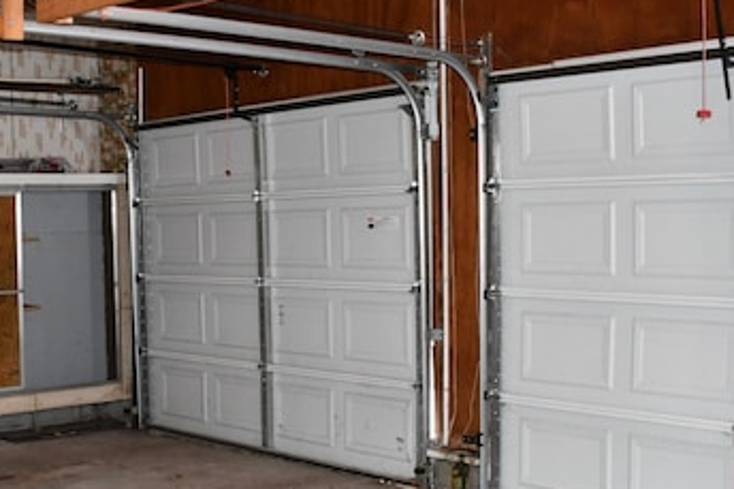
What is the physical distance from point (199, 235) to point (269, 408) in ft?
4.71

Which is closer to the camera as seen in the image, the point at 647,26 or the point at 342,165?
the point at 647,26

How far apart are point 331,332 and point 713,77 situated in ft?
9.79

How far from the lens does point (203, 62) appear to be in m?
8.11

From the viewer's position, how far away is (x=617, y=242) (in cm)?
598

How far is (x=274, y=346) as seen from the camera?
26.1ft

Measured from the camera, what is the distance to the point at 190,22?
493 cm

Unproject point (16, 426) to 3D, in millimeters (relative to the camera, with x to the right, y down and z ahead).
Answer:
(-2728, 1408, 8831)

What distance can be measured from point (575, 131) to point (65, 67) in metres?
4.63

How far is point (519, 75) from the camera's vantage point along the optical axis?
6.40 m

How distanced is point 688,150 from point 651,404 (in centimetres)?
125

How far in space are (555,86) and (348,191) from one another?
5.46 feet

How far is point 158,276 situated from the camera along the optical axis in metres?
8.89

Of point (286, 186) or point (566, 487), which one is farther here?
point (286, 186)

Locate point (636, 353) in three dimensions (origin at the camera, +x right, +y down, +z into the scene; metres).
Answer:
(1.34, 0.55, 5.92)

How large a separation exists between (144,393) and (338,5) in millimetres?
3452

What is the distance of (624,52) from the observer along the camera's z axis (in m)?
6.02

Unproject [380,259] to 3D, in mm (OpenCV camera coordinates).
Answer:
(83, 93, 7209)

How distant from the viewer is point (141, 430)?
29.2ft

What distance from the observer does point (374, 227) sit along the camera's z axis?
724cm

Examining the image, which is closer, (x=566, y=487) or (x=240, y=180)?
(x=566, y=487)
